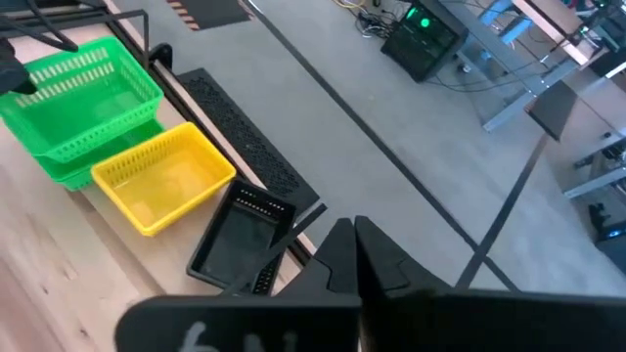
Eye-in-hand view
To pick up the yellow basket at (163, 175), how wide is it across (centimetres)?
15.7 cm.
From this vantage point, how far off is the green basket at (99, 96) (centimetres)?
47.2 cm.
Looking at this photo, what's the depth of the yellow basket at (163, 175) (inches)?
19.6 in.
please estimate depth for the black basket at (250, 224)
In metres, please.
0.519 m.
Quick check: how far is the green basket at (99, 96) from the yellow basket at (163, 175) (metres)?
0.151 m.
